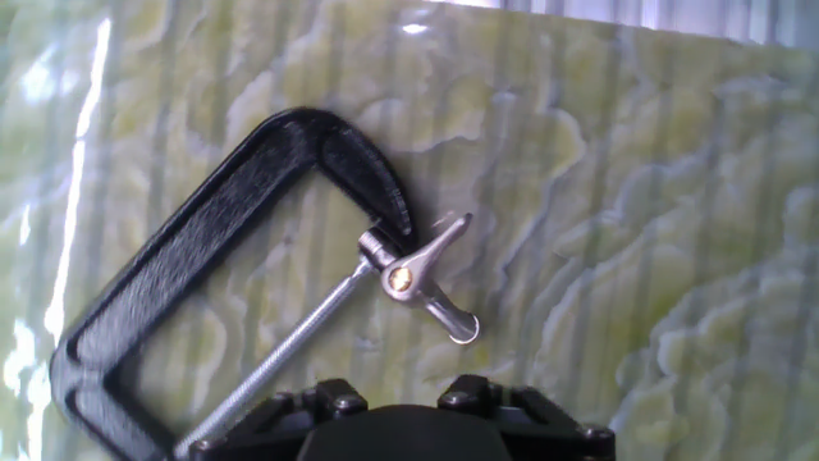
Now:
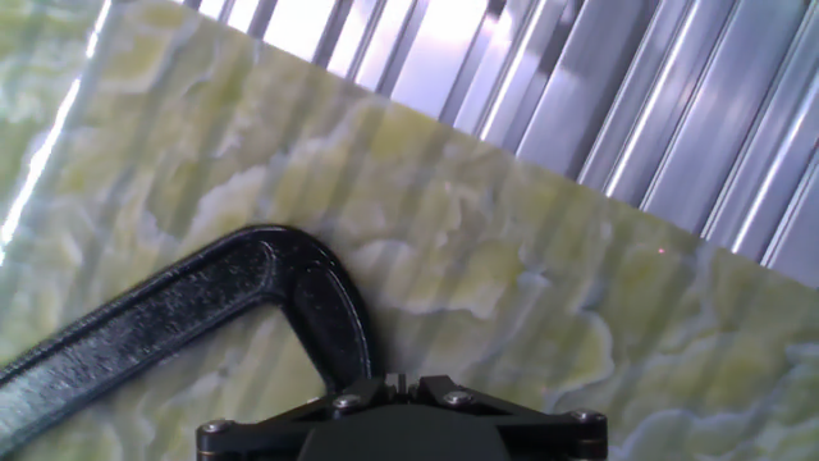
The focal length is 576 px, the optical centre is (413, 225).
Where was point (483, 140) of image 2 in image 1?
[428, 1]
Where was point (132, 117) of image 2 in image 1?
[157, 62]
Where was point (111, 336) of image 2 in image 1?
[190, 233]
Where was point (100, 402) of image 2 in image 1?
[196, 292]
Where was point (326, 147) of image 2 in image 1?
[312, 42]
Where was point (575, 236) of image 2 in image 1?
[524, 52]
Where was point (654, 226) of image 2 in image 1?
[579, 25]
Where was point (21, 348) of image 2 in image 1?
[120, 266]
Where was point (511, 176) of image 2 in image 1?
[461, 20]
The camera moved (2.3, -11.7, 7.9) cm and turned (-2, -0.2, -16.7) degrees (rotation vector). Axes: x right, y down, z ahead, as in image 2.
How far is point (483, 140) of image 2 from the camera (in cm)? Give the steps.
In image 1: (428, 1)
Lens distortion: small
Corrected for the turn = (428, 1) rotated by (2, 0.2, 16.7) degrees = (498, -8)
Shift in y = -8 - 140 = -148 px
Pixels from centre = -8 - 225 = -233 px
Depth = (focal length * move down - pixels from centre * move ahead) / shift = (576 * (-11.7) - (-233) * 7.9) / (-148) = (-6739.2 - (-1840.7)) / (-148) = -4898.5 / (-148) = 33.1 cm
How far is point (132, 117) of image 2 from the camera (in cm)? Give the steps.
In image 1: (157, 62)
Lens distortion: small
Corrected for the turn = (157, 62) rotated by (2, 0.2, 16.7) degrees = (217, -27)
Shift in y = -27 - 117 = -144 px
Pixels from centre = -27 - 225 = -252 px
Depth = (focal length * move down - pixels from centre * move ahead) / shift = (576 * (-11.7) - (-252) * 7.9) / (-144) = (-6739.2 - (-1990.8)) / (-144) = -4748.4 / (-144) = 33.0 cm
